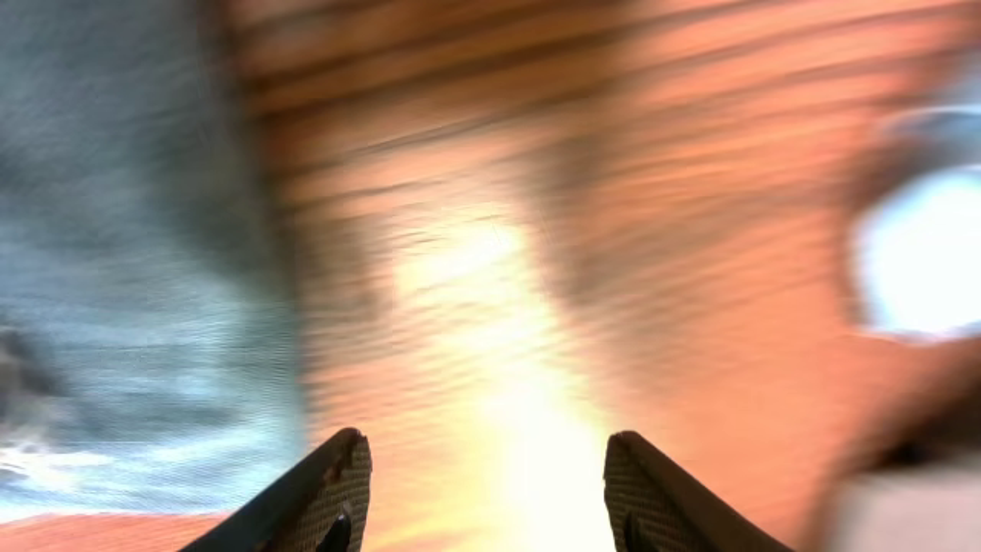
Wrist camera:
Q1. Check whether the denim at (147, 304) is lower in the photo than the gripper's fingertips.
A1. no

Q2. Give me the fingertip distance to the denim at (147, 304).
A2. approx. 7.6 centimetres

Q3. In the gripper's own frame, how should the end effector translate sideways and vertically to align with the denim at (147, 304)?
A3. left by 7.1 centimetres / up by 2.3 centimetres

